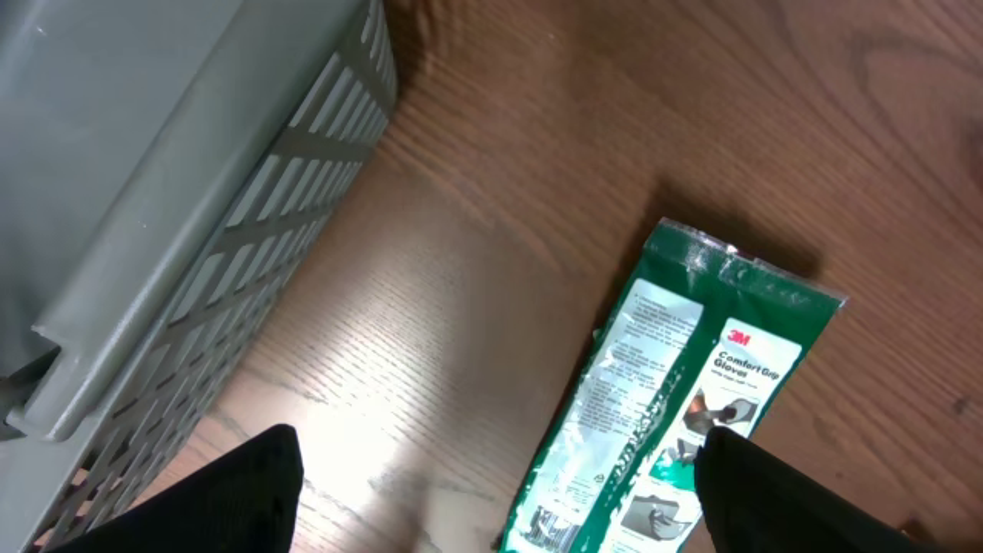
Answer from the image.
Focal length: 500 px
* **the green package separation from fingertips:** 29 centimeters
* **the grey slatted basket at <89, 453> in-plane TCP correction:** Left 14 centimeters / down 6 centimeters
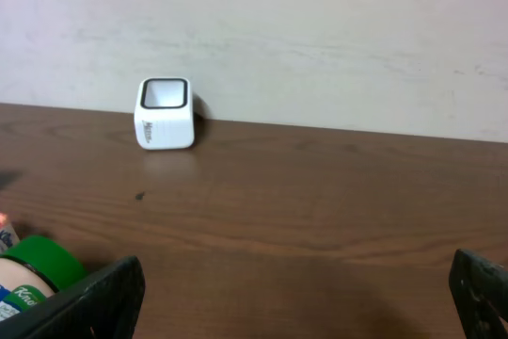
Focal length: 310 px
* **the package at <6, 234> separation from fingertips:** 31 centimeters
